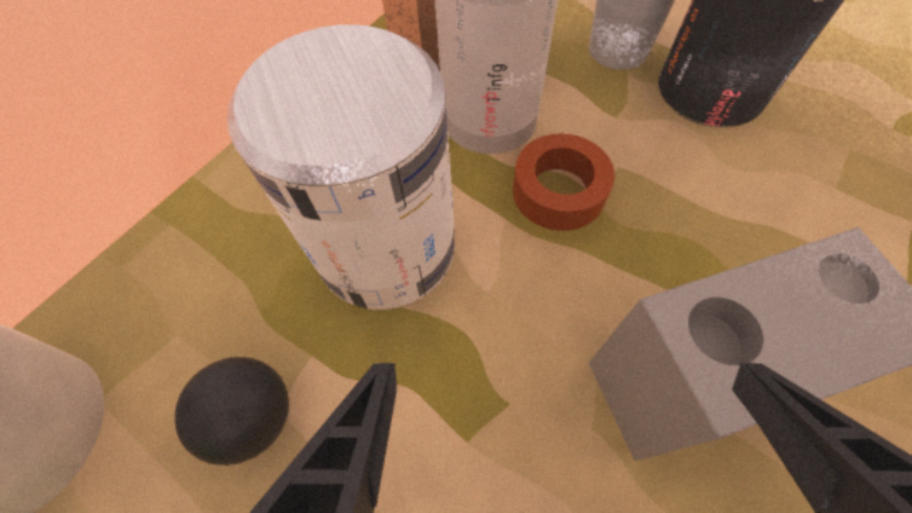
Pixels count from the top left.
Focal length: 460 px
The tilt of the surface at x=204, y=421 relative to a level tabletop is 22°.
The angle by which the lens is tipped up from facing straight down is 28°.
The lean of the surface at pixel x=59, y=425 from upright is 2°.
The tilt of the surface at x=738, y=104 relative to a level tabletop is 90°.
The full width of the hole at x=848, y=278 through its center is 1.8 centimetres.
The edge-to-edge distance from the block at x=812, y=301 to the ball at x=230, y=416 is 13.5 centimetres.
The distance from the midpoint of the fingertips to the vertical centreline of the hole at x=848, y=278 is 11.1 centimetres.
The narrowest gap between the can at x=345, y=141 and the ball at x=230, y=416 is 4.5 centimetres.
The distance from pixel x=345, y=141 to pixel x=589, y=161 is 15.5 centimetres.
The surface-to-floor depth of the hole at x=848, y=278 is 0.5 centimetres.
